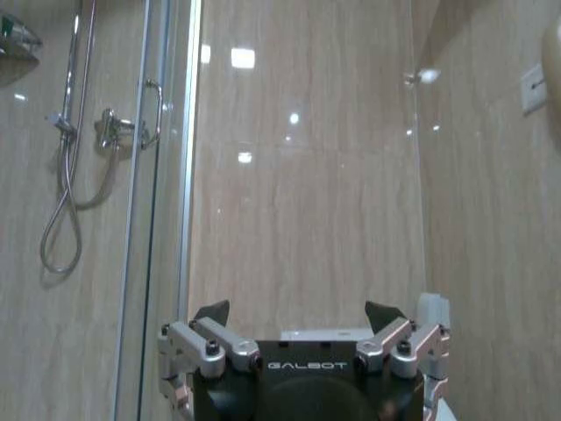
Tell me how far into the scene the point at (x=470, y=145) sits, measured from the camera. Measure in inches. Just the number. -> 41.4
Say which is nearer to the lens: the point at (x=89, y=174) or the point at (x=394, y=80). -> point at (x=89, y=174)
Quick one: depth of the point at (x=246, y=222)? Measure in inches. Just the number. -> 48.0
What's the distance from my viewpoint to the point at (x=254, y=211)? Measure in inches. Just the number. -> 48.4
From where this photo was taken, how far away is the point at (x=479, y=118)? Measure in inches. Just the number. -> 39.8
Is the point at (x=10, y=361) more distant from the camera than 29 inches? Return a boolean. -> true
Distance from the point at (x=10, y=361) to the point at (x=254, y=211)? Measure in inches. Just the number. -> 38.2
